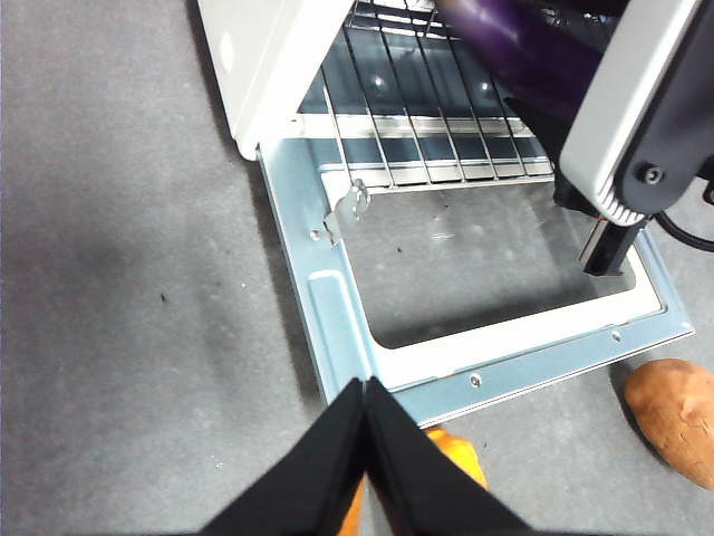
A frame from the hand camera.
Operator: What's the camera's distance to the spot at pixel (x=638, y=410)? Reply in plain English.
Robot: Roughly 14.3 in.
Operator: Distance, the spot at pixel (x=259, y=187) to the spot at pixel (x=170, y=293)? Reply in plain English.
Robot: approx 3.3 in
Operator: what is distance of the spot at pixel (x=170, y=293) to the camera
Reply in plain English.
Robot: Somewhere near 10.3 in.
